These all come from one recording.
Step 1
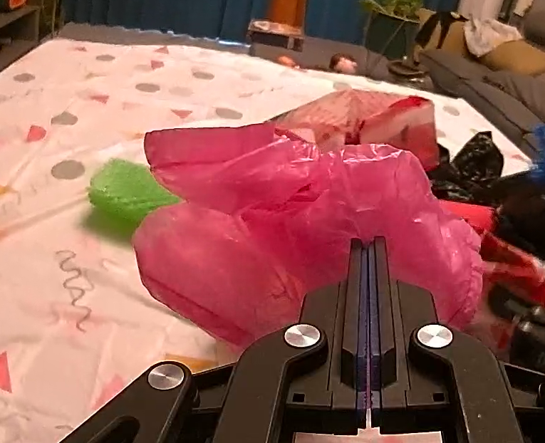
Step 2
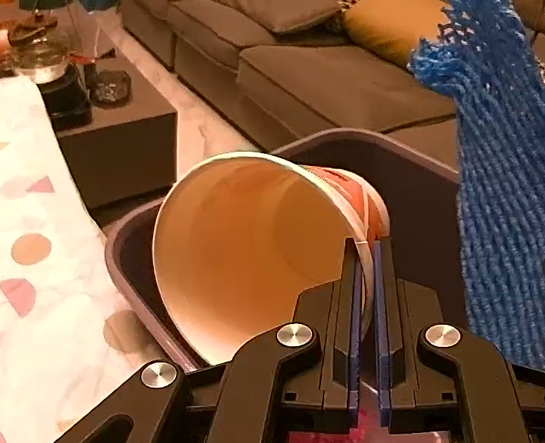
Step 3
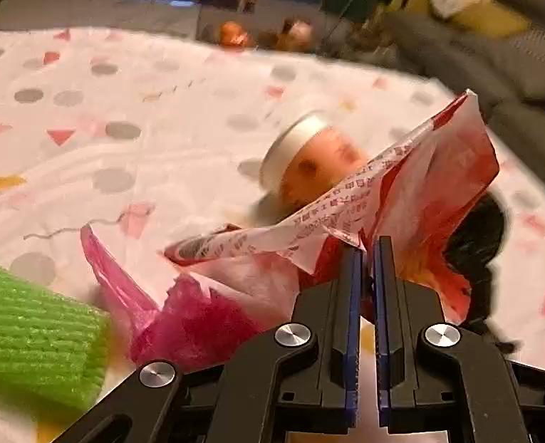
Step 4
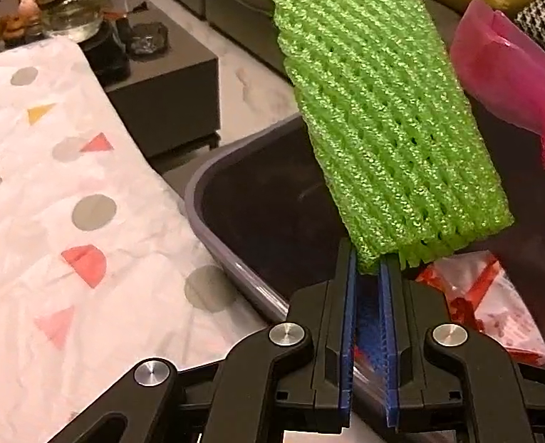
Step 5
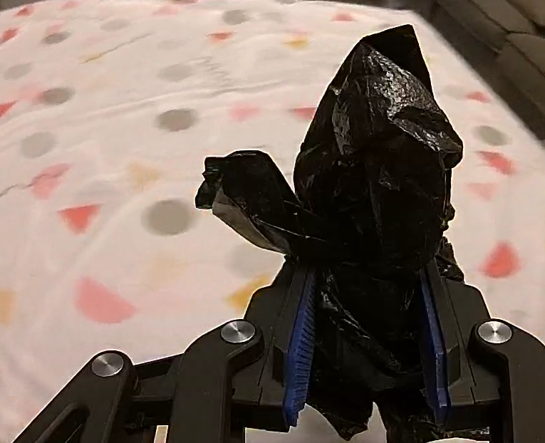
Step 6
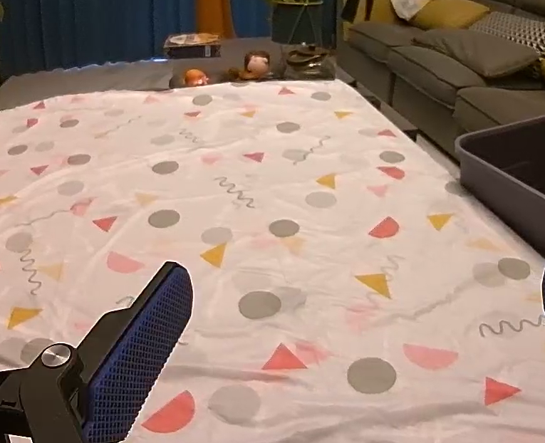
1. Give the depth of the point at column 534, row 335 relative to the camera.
28.4 centimetres
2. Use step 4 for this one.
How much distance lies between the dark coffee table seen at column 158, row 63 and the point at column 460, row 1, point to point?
103.1 centimetres
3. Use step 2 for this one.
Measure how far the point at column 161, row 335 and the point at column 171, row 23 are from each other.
191.4 centimetres
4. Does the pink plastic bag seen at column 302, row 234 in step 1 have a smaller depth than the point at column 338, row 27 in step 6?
Yes
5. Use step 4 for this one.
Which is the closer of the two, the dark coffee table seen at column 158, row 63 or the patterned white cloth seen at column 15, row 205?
The patterned white cloth
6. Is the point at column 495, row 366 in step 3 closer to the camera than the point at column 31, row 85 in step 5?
Yes
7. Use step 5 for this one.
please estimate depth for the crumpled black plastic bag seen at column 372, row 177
8.6 centimetres
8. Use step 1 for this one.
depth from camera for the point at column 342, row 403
7.3 centimetres
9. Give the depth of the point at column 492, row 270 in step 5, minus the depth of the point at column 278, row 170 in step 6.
-24.7 centimetres
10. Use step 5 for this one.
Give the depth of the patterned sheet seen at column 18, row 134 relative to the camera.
31.4 centimetres
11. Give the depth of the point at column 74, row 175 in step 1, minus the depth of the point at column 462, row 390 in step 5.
28.7 centimetres
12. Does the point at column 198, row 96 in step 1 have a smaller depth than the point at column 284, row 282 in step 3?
No
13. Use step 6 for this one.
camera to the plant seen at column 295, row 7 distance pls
136.3 centimetres
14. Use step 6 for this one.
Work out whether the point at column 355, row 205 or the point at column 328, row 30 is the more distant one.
The point at column 328, row 30
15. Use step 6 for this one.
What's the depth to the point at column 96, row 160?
52.0 centimetres
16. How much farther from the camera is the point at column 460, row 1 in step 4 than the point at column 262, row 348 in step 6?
93.3 centimetres
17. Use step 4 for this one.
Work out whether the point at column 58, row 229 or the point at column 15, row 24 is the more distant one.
The point at column 15, row 24
